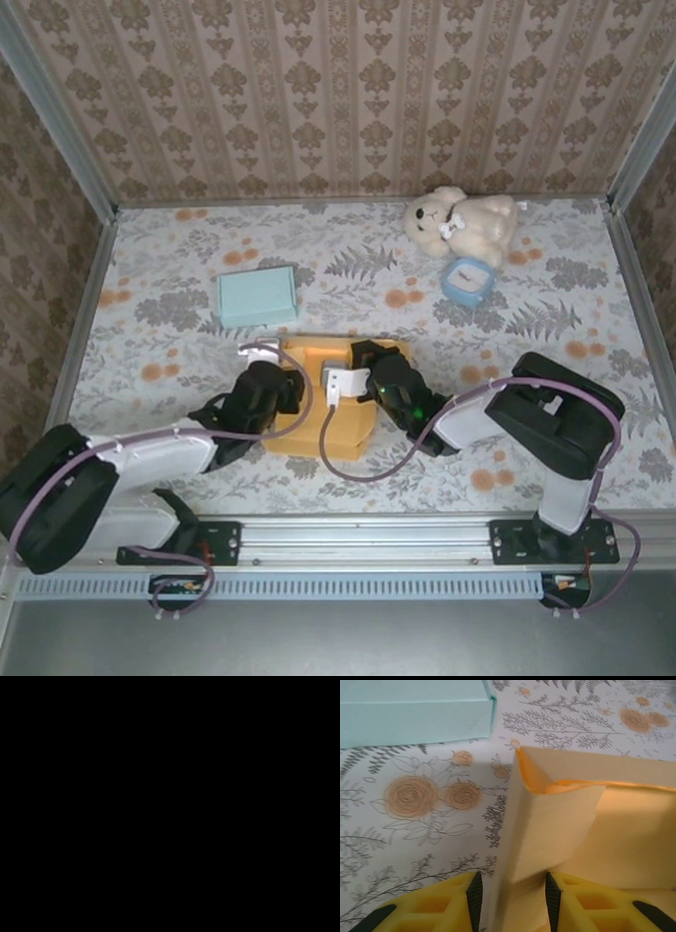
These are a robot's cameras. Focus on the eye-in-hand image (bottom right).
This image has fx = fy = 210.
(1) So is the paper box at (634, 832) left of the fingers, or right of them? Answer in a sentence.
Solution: The side of the gripper that the paper box at (634, 832) is on is the right.
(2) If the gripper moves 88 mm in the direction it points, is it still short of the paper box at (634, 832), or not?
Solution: no
